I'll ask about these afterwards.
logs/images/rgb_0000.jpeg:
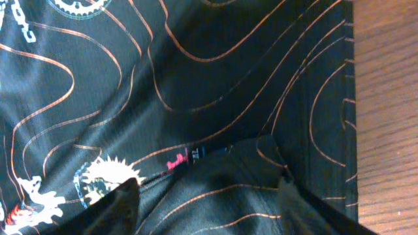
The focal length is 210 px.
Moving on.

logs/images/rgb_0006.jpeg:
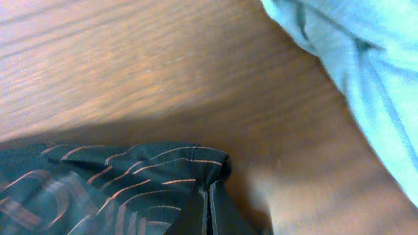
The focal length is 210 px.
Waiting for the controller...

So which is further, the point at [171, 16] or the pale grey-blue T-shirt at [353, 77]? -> the point at [171, 16]
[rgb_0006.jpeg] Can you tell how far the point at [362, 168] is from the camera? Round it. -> 0.12 metres
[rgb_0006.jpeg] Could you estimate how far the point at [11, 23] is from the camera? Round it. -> 0.19 metres
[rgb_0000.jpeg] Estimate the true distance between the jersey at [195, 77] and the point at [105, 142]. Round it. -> 0.06 metres
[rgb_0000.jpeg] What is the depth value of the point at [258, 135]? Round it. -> 0.10 metres
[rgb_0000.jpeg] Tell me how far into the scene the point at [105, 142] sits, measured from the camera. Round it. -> 0.11 metres
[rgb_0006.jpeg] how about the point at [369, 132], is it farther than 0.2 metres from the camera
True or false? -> false
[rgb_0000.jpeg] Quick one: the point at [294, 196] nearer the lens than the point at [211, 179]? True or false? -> true
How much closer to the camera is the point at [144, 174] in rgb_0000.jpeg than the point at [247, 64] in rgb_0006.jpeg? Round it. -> 0.02 metres
